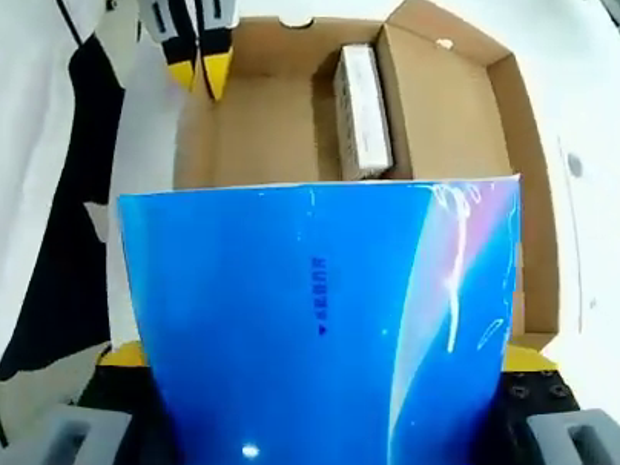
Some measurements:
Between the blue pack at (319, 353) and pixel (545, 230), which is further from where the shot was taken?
Out of pixel (545, 230) and the blue pack at (319, 353), the one further from the camera is pixel (545, 230).

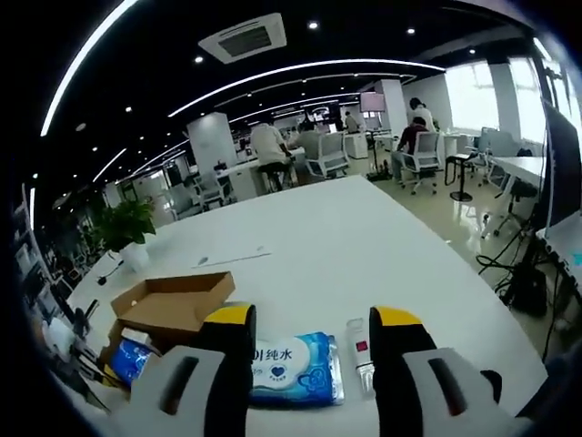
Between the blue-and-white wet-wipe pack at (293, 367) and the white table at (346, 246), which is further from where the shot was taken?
Out of the white table at (346, 246) and the blue-and-white wet-wipe pack at (293, 367), the one further from the camera is the white table.

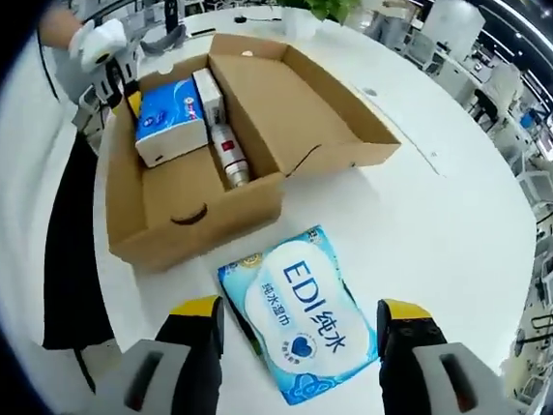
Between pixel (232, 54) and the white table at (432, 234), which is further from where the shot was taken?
Out of the white table at (432, 234) and pixel (232, 54), the one further from the camera is pixel (232, 54).

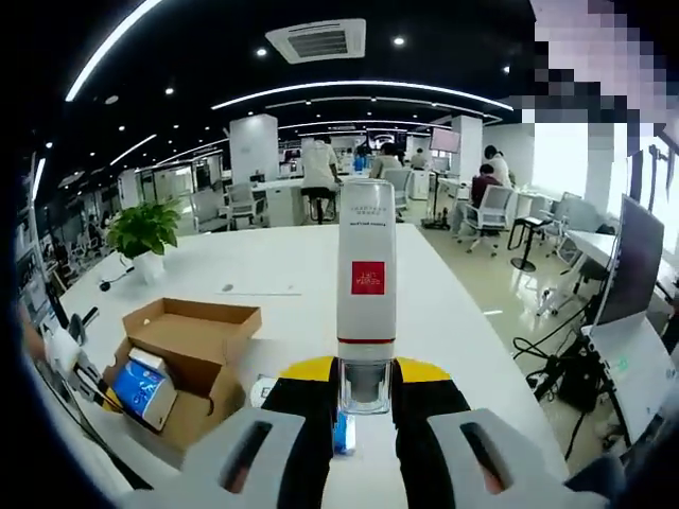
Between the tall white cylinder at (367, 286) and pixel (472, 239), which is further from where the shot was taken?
Out of pixel (472, 239) and the tall white cylinder at (367, 286), the one further from the camera is pixel (472, 239).

